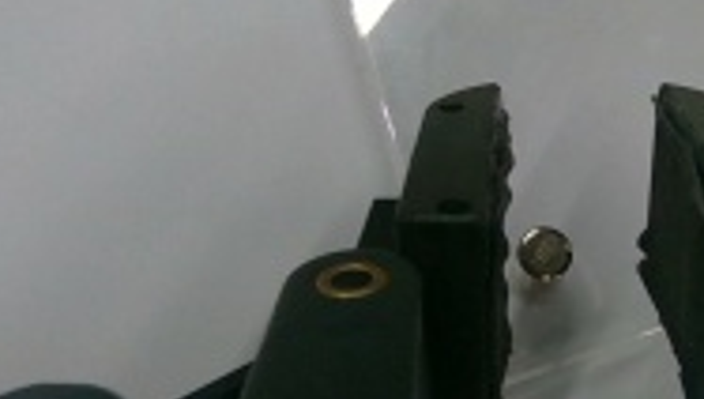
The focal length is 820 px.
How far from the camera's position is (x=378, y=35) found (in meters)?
0.145

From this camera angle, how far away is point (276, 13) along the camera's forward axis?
14.9 cm

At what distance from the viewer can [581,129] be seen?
0.440ft

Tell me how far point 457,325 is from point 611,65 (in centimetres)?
8.0

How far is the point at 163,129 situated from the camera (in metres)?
0.142

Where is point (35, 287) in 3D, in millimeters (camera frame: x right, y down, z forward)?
(-46, 13, 134)

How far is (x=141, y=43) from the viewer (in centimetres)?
14.9

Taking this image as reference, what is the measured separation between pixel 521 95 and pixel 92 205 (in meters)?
0.071

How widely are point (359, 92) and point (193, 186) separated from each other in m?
0.031

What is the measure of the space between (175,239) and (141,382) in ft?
0.072

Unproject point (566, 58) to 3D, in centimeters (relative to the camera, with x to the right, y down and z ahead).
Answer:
(3.8, -2.5, 14.0)

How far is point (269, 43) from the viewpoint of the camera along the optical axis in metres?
0.147

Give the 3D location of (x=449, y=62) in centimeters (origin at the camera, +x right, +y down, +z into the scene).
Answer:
(1.7, -2.4, 14.2)

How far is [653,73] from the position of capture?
0.137 metres

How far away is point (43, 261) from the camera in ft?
0.444

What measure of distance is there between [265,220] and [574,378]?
5.4 cm

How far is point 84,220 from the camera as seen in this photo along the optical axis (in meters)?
0.138
